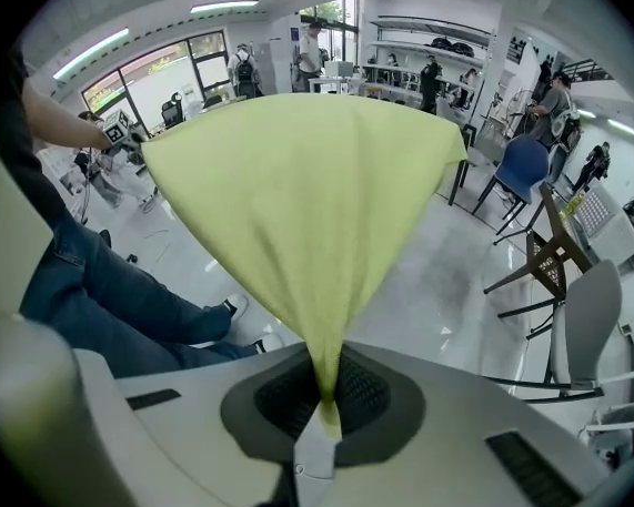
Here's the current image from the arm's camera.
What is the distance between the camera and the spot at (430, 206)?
157.1 centimetres
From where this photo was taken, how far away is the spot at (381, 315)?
104.3 centimetres
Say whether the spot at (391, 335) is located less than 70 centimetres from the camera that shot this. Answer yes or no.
no
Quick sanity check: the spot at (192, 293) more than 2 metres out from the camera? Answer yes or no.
no
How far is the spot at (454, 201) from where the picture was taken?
159.4 centimetres
